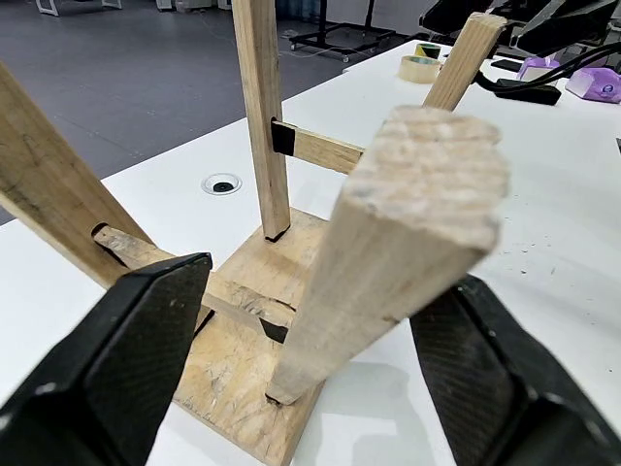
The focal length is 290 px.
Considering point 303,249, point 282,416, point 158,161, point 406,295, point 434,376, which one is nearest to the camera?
point 406,295

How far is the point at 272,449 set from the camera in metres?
0.183

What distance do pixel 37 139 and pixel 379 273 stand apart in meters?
0.153

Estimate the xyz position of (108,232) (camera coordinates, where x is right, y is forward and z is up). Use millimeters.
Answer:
(-100, 146, 8)

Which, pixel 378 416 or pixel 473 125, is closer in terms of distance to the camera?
pixel 473 125

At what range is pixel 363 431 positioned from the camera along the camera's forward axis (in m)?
0.219

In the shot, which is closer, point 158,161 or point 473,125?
point 473,125

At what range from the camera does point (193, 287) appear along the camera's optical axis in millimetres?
89

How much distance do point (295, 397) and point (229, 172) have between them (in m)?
0.396

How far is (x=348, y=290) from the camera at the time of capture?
0.062 metres

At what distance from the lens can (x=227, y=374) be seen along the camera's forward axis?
0.695ft

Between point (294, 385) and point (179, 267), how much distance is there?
3.64 inches

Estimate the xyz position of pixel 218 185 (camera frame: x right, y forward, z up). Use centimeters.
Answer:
(-14.3, 45.2, 9.6)

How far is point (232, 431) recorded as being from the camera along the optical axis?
18.8cm

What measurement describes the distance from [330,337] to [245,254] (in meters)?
0.214

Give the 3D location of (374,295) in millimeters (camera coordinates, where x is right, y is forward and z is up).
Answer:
(13, 61, -10)

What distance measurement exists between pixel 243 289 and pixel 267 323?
0.061 feet

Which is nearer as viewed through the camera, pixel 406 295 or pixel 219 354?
pixel 406 295

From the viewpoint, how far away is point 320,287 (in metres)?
0.066

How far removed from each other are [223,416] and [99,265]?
12.2 cm

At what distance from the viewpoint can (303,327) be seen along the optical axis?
0.089 metres

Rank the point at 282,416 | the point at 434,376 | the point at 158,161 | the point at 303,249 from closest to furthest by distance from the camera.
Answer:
1. the point at 434,376
2. the point at 282,416
3. the point at 303,249
4. the point at 158,161

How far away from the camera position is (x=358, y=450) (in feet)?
0.688
